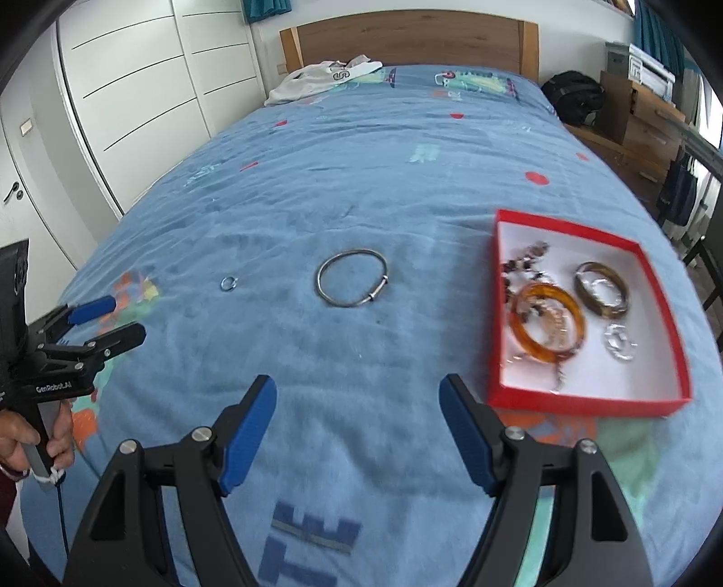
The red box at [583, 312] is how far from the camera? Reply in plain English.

Depth: 200 millimetres.

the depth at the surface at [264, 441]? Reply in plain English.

Estimated at 179 millimetres.

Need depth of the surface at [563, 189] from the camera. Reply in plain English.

I'd say 328 millimetres.

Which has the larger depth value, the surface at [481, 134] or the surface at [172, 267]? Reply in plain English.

The surface at [481, 134] lies farther out.

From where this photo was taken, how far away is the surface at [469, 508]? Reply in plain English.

Its depth is about 132 millimetres.

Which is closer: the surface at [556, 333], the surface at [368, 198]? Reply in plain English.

Closer: the surface at [556, 333]

